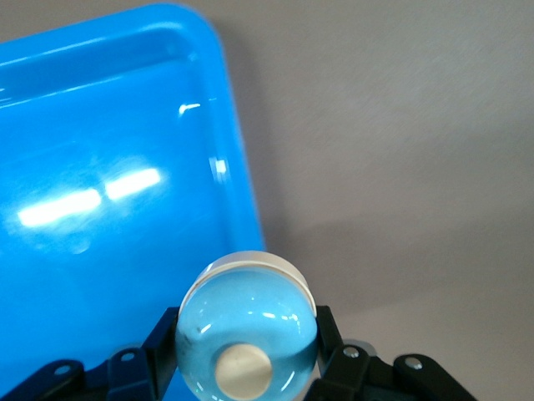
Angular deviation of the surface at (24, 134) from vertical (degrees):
90
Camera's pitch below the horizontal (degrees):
83
